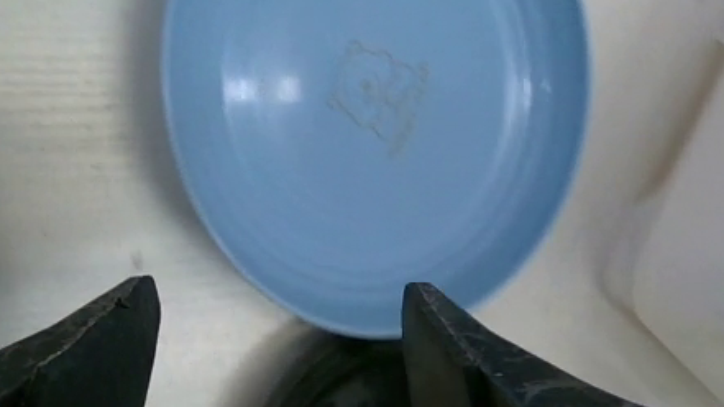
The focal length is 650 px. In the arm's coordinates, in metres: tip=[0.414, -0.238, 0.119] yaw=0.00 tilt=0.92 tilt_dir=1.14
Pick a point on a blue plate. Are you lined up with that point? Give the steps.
Blue plate: at (376, 69)
Going straight down, the gripper lands at: (156, 248)
Gap right in the picture ~ 0.093 m
Gap up in the picture ~ 0.071 m
Picture right, in the arm's axes = (cos(yaw), sin(yaw)) = (cos(0.00), sin(0.00)) = (1.000, 0.000)
Picture up, in the arm's axes = (-sin(yaw), cos(yaw)) = (0.000, 1.000)
Move = gap right * picture right + gap up * picture up = 0.093 * (1.000, 0.000) + 0.071 * (0.000, 1.000) = (0.093, 0.071) m
Goal = tip + move = (0.414, -0.238) + (0.093, 0.071) = (0.507, -0.167) m
Length of the move = sqrt(0.093**2 + 0.071**2) = 0.117 m
Lined up (within 0.02 m)? 0.117 >= 0.02, so no
